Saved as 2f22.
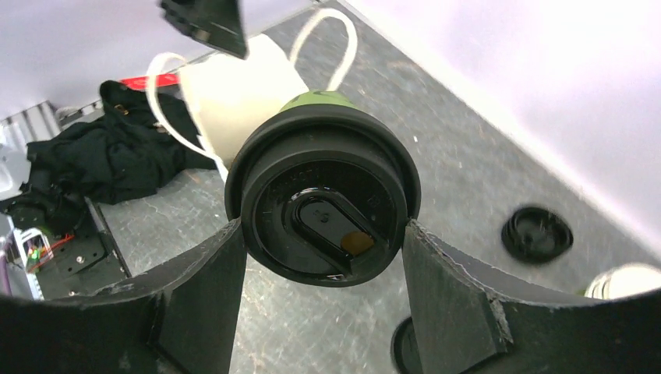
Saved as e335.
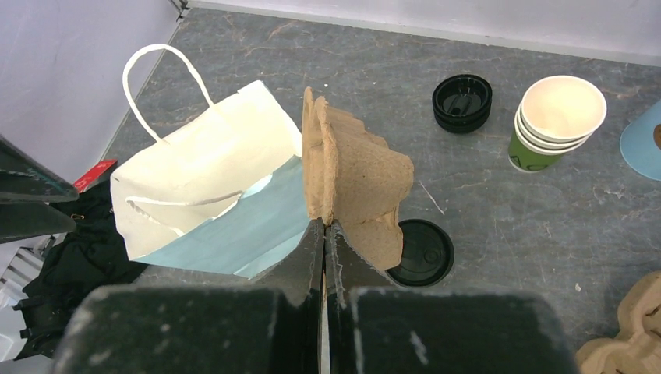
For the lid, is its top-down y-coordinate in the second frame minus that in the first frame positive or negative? negative
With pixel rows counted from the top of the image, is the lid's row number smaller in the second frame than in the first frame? yes
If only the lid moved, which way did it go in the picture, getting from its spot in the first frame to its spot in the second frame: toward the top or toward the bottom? toward the top
